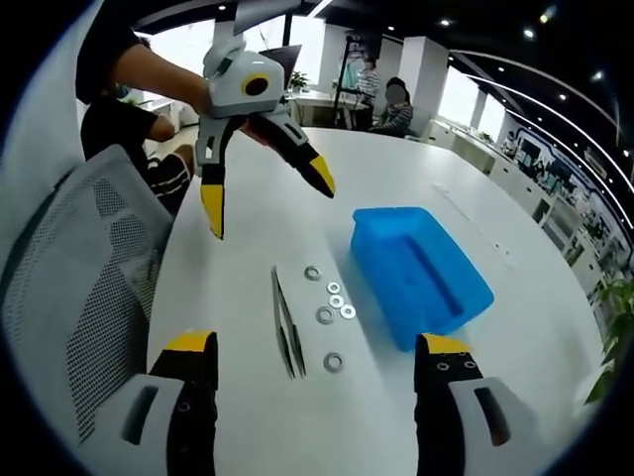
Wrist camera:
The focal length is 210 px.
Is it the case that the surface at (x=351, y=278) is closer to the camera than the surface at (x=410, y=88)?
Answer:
yes
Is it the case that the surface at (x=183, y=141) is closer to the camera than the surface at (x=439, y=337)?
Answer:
no
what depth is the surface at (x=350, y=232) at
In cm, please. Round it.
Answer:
30cm
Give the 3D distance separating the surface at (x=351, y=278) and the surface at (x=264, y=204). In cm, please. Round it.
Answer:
18cm
